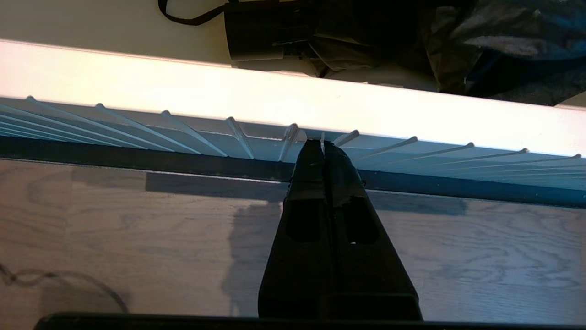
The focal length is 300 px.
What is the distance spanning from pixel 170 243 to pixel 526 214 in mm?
649

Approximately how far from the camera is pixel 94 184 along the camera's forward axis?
1.579 feet

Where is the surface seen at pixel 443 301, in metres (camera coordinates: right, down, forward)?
(0.269, 0.245, 0.523)

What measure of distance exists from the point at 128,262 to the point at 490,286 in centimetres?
63.9

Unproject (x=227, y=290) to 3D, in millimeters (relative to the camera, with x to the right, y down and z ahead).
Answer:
(-112, 211, 493)

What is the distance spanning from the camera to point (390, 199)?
0.525 metres

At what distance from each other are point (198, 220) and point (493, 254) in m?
0.537

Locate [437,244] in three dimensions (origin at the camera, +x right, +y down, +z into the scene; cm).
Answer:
(26.0, 14.4, 52.9)

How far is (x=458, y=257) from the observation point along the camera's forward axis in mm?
531

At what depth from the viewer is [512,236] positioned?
543 millimetres

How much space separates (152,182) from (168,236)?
95 millimetres

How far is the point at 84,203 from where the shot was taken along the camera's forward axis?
1.570 feet

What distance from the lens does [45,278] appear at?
0.466 m

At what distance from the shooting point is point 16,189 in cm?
46.8

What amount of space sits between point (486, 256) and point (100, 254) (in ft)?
2.215

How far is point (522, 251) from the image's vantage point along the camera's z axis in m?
0.543

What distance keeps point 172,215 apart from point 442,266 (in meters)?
0.484

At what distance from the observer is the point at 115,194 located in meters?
0.484
